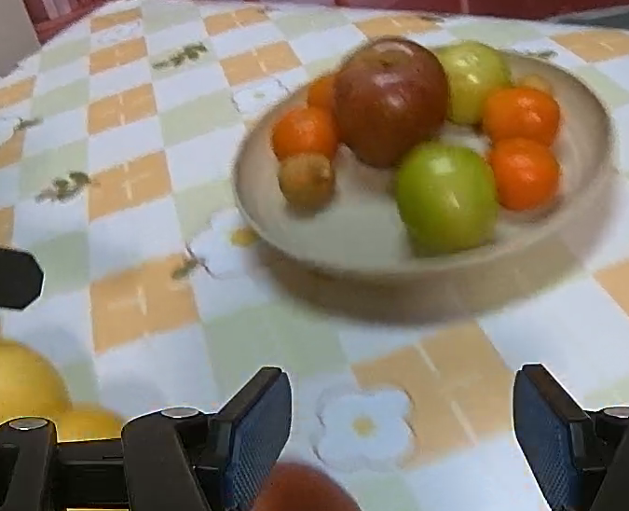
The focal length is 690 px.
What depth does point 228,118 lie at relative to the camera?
1.513ft

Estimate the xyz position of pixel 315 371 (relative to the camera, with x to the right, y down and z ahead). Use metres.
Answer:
(0.000, 0.048, 0.288)

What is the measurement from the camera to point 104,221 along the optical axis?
0.405 m

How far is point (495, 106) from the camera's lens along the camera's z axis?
1.132 ft

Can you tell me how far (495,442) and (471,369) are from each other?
0.036 m

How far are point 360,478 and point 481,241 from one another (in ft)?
0.369

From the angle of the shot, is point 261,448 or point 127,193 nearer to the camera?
point 261,448

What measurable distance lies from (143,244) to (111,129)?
151mm

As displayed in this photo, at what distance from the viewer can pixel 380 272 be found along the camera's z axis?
0.941 feet

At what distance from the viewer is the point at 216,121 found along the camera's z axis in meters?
0.462

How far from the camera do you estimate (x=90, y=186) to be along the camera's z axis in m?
0.437

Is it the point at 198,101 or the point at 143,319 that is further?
the point at 198,101

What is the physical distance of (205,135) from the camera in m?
0.451

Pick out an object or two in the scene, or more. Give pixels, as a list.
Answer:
- round beige ceramic plate (565, 210)

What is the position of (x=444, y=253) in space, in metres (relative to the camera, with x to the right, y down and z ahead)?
(0.056, -0.001, 0.299)

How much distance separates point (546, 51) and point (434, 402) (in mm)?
289

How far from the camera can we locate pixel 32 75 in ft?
2.023

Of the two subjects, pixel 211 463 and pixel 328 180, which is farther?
pixel 328 180
